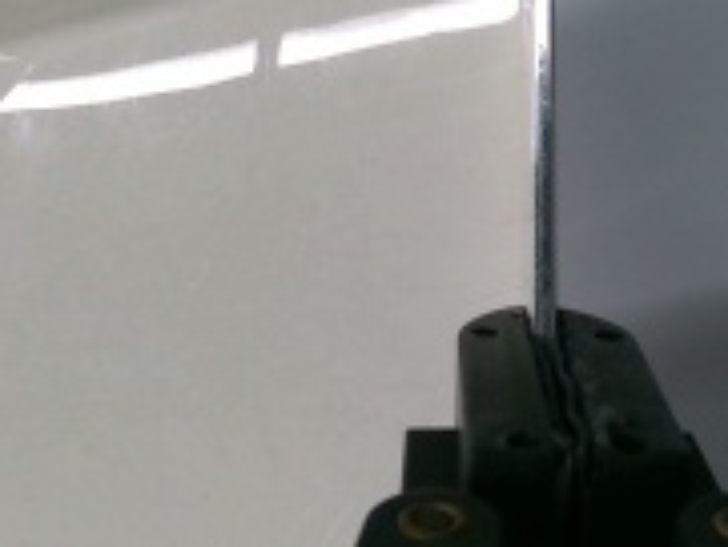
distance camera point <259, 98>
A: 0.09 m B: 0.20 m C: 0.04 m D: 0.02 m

B

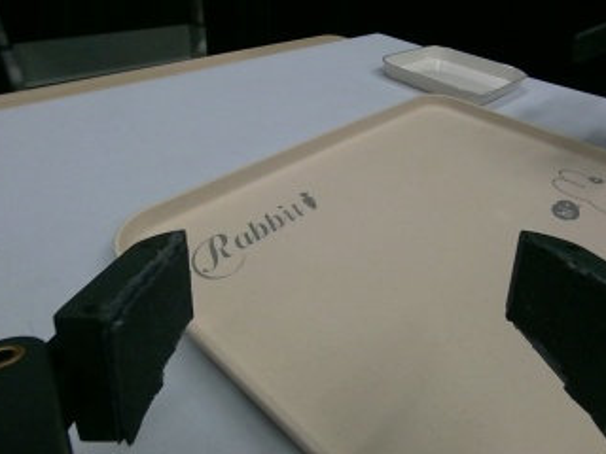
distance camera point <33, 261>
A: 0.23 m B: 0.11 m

A

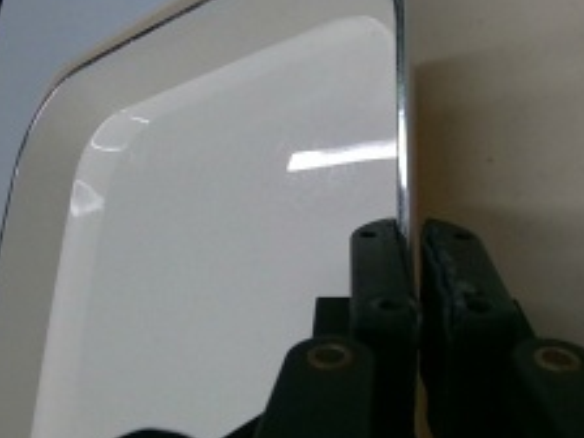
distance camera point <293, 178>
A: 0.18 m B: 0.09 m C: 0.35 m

A

